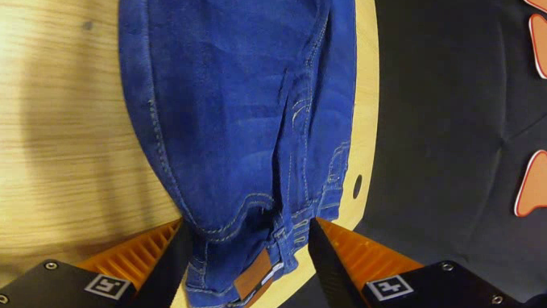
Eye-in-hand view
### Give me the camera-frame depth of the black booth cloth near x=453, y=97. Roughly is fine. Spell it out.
forty-one centimetres

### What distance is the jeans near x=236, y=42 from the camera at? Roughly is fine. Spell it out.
fourteen centimetres

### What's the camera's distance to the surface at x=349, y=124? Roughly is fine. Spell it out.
thirty-two centimetres

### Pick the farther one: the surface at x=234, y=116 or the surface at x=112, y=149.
the surface at x=234, y=116

